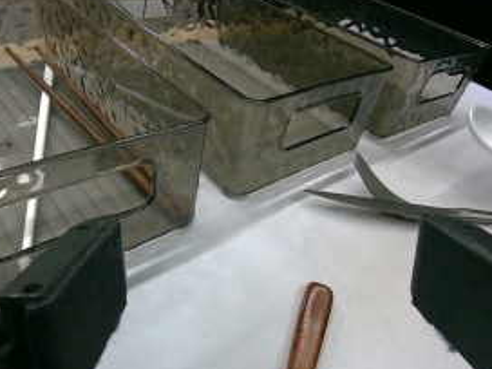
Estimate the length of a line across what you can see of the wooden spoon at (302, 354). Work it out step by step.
Real span ≈ 1.4 cm
Opposite edges: (289, 351), (317, 358)
Span in pixels = √((317 - 289)² + (358 - 351)²) = 29 px
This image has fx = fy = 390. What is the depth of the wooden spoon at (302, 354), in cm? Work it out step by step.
Depth = focal length × real span / span in pixels = 390 × 1.4 / 29 = 18.8 cm
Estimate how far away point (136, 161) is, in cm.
18.7
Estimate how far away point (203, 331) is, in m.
0.197
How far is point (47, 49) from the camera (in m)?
0.361
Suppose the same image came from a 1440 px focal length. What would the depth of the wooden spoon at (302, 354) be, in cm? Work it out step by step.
Depth = focal length × real span / span in pixels = 1440 × 1.4 / 29 = 69.5 cm
